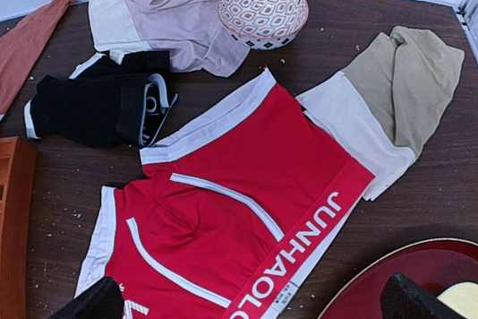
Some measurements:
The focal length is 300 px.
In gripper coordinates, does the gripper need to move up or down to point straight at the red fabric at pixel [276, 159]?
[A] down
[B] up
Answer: [A] down
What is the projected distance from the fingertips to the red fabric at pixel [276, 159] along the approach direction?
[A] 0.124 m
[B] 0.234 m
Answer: [B] 0.234 m
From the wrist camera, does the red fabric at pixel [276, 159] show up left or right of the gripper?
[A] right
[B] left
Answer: [A] right
